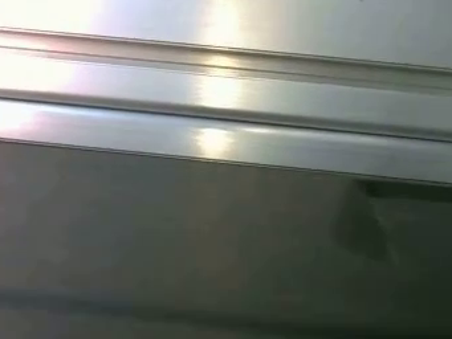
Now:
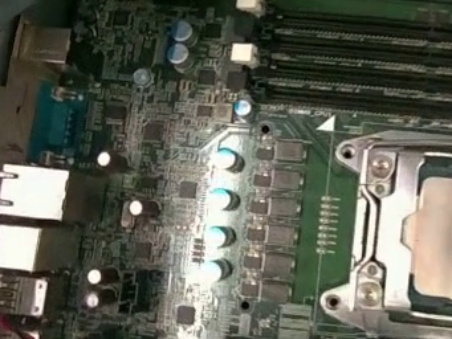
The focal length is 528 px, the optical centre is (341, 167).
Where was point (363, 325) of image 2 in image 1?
out of view
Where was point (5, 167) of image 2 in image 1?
out of view
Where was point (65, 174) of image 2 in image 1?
out of view
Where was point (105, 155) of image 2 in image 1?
out of view
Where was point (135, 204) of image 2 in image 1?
out of view
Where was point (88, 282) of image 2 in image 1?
out of view
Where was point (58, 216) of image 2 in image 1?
out of view
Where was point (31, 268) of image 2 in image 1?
out of view
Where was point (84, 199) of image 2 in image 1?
out of view
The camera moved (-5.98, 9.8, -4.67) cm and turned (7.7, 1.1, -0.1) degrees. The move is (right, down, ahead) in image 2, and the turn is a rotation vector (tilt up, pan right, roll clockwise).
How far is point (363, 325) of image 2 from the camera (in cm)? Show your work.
In image 1: out of view, so can't triangulate
Depth by eye: about 19.1 cm
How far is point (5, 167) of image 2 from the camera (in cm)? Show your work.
In image 1: out of view, so can't triangulate
Depth by eye: about 17.1 cm
